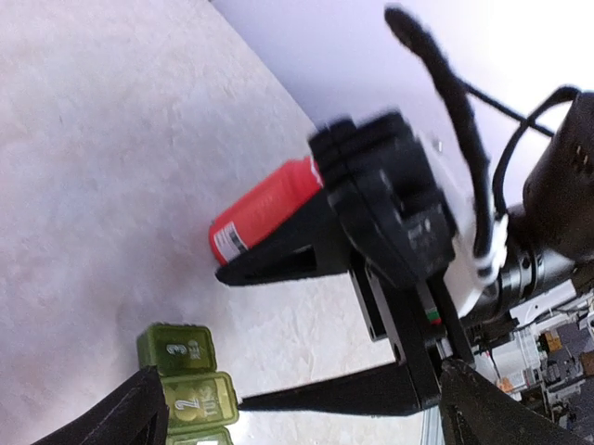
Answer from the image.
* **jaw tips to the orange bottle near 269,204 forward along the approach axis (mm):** 132
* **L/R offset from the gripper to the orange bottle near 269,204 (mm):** 19 to the left
